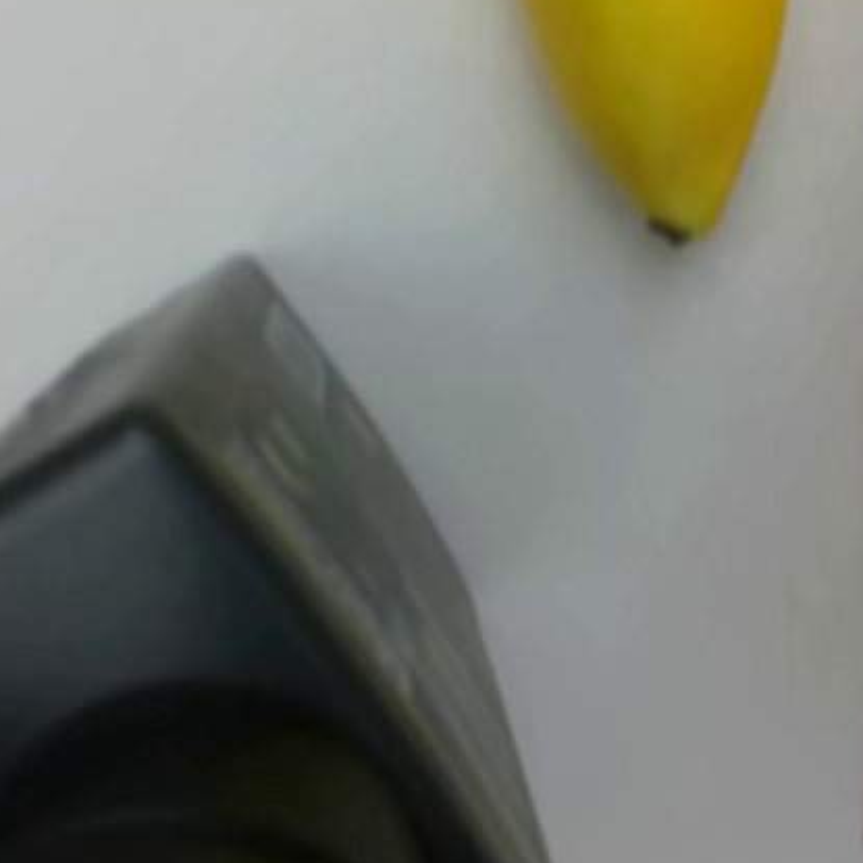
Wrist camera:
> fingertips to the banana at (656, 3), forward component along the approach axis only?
5.5 cm.
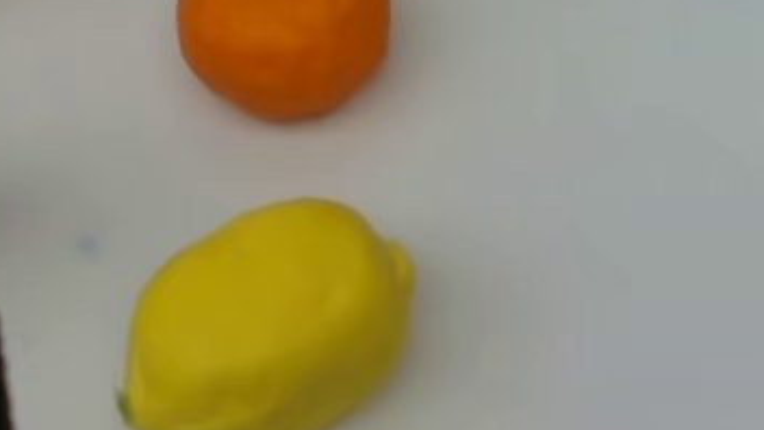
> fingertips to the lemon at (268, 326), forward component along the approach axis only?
20.0 cm.
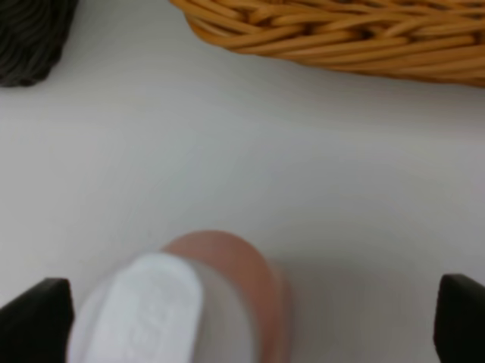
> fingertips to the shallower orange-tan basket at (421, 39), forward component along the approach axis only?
2.5 cm.
